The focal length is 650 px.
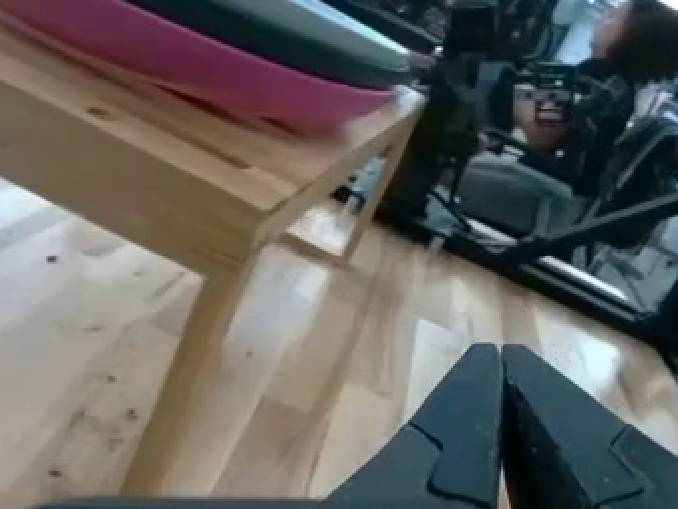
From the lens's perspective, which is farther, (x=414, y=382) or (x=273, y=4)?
(x=414, y=382)

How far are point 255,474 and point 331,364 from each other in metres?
0.126

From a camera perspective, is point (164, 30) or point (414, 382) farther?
point (414, 382)

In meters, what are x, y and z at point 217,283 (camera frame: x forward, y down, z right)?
(0.196, 0.008, -0.034)

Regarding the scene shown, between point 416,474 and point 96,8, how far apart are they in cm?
19.1

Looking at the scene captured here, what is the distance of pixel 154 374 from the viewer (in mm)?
374

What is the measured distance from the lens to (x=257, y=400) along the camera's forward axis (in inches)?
15.20

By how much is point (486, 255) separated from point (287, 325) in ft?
1.170

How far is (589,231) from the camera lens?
729 mm

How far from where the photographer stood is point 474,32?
567mm

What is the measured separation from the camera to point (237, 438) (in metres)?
0.353

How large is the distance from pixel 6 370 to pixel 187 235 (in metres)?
0.195

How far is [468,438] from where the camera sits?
69 millimetres

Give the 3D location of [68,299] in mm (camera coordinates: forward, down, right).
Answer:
(407, 26, -155)

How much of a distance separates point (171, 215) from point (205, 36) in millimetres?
60

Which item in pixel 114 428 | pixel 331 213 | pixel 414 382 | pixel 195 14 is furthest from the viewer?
pixel 331 213

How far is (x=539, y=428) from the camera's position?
0.240 ft

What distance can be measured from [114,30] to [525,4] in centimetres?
49.2

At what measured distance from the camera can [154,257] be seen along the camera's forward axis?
486 millimetres

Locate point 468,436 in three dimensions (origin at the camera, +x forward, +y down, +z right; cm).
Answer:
(7.0, 2.0, 1.4)

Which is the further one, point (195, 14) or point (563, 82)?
point (563, 82)

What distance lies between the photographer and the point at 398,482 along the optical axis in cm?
6.1

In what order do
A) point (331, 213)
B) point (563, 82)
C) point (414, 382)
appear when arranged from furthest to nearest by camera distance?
point (331, 213) > point (563, 82) > point (414, 382)
